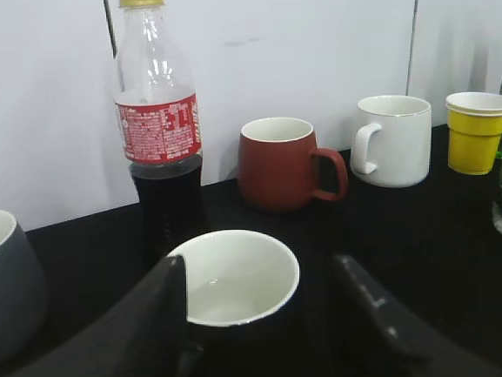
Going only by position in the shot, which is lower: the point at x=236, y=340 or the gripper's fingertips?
the point at x=236, y=340
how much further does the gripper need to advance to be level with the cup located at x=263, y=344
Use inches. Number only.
2.6
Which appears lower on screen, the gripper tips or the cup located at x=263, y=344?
the cup located at x=263, y=344
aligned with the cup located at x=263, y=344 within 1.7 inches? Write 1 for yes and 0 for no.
0
